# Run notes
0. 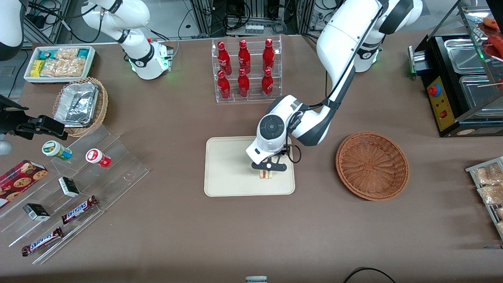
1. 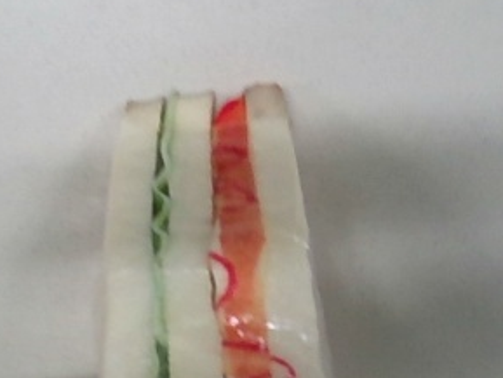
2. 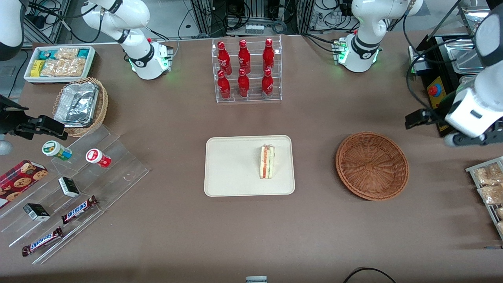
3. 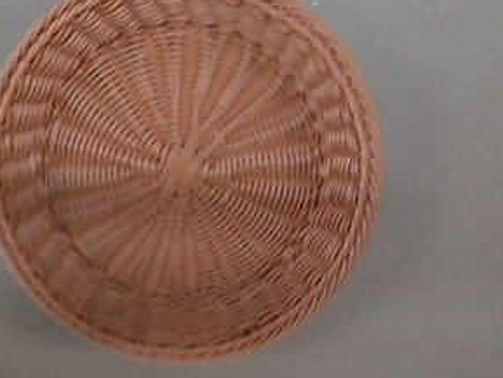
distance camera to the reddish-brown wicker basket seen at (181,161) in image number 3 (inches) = 21.0
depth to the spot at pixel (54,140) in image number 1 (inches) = 7.9
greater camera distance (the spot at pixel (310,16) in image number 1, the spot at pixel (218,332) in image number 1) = spot at pixel (310,16) in image number 1
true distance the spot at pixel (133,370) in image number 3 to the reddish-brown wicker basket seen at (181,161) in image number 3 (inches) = 7.7
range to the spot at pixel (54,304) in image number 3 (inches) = 20.0
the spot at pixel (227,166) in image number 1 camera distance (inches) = 6.8
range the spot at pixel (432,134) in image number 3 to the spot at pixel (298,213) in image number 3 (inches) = 4.9
